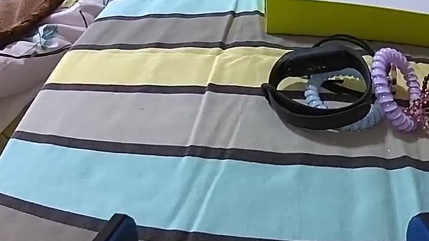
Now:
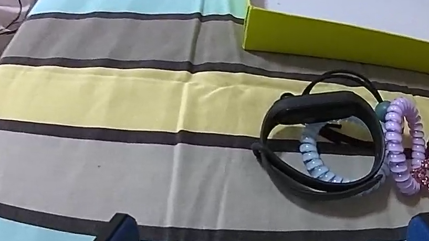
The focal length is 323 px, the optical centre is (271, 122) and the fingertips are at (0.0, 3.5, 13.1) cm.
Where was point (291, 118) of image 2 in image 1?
[296, 69]
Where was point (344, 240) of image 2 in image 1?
[338, 163]
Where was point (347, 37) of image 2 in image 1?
[350, 15]
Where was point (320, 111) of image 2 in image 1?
[318, 61]
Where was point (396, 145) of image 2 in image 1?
[386, 87]
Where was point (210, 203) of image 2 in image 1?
[225, 131]
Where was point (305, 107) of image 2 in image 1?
[305, 58]
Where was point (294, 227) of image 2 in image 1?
[293, 150]
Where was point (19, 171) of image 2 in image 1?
[77, 116]
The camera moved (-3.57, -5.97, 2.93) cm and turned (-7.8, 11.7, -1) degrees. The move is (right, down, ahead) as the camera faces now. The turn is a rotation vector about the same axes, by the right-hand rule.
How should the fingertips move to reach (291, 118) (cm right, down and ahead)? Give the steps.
Same point in image 1: (296, 69)
Lens distortion: small
Without the rotation = (296, 69) rotated by (7.8, -11.7, 1) degrees = (231, 22)
Parallax in y = 22 − 118 = -96 px
Pixels from centre = 22 − 122 = -100 px
Depth = (focal length × move down − pixels from centre × move ahead) ÷ parallax = (323 × (-5.97) − (-100) × 2.93) ÷ (-96) = (-1928.31 − (-293)) ÷ (-96) = -1635.31 ÷ (-96) = 17.0 cm
Right of the camera = (x − centre x) × depth ÷ focal length = (291 − 271) × 17.0 ÷ 323 = 1.1 cm
Down from the camera = (y − centre y) × depth ÷ focal length = (118 − 122) × 17.0 ÷ 323 = -0.2 cm
From the fingertips = (right, down, depth) − fingertips = (1.1, -0.2, 17.0) − (0.0, 3.5, 13.1) = (1.1, -3.7, 3.9) cm
Between the fingers? no
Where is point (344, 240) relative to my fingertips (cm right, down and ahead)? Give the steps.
Same point in image 1: (338, 163)
Lens distortion: noticeable, but triangulation still works here
Without the rotation = (338, 163) rotated by (7.8, -11.7, 1) degrees = (270, 119)
Parallax in y = 119 − 240 = -121 px
Pixels from centre = 119 − 122 = -3 px
Depth = (focal length × move down − pixels from centre × move ahead) ÷ parallax = (323 × (-5.97) − (-3) × 2.93) ÷ (-121) = (-1928.31 − (-8.79)) ÷ (-121) = -1919.52 ÷ (-121) = 15.9 cm
Right of the camera ≈ 3.8 cm
Down from the camera ≈ 6.2 cm
From the fingertips = (right, down, depth) − fingertips = (3.8, 6.2, 15.9) − (0.0, 3.5, 13.1) = (3.8, 2.7, 2.8) cm
Between the fingers? no
